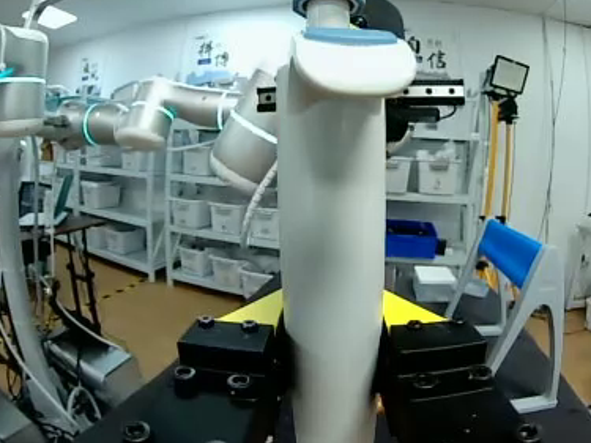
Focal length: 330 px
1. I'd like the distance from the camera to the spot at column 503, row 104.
About 1.792 m from the camera.
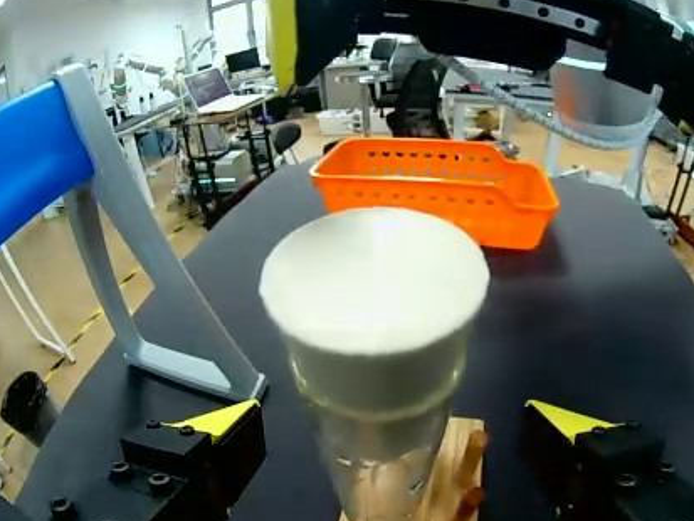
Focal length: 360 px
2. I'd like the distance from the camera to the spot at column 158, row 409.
About 0.269 m from the camera.
